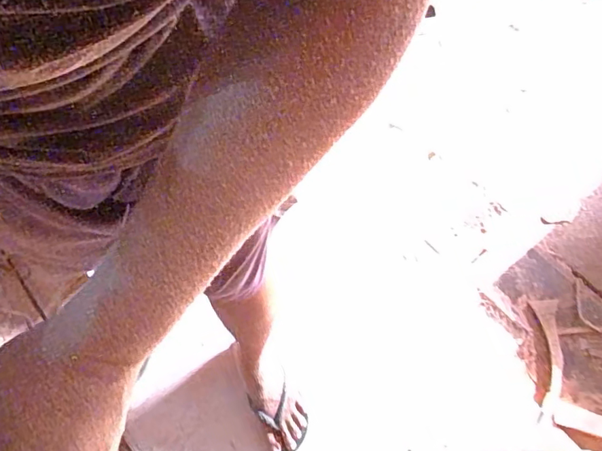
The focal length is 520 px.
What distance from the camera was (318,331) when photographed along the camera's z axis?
1.115 m

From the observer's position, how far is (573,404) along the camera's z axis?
1039 mm

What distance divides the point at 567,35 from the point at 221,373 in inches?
57.86

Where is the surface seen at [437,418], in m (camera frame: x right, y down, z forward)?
(0.274, 0.386, 1.038)

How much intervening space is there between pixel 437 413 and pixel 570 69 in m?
1.133

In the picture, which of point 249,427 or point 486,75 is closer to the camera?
point 249,427

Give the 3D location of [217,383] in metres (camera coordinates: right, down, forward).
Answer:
(-0.175, 0.333, 1.091)

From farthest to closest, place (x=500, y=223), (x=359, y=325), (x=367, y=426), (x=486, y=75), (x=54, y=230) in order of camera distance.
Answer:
(x=486, y=75) > (x=500, y=223) > (x=359, y=325) > (x=367, y=426) > (x=54, y=230)

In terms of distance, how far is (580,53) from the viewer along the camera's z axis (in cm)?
158.9

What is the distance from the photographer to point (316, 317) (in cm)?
113.5

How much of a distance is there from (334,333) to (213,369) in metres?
0.269

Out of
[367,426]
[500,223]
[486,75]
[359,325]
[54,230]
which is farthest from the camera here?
[486,75]

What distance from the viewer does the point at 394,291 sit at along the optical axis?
1189mm

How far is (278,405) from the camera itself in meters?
1.023

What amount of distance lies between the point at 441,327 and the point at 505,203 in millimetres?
379

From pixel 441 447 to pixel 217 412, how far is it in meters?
0.451

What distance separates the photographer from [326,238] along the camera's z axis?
4.142 ft

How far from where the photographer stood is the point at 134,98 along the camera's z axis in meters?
0.371

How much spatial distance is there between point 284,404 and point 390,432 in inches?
8.45

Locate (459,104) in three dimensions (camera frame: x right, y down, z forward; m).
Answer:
(0.481, -0.366, 1.572)

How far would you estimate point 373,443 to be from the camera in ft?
3.303

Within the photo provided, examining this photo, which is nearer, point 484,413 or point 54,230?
point 54,230
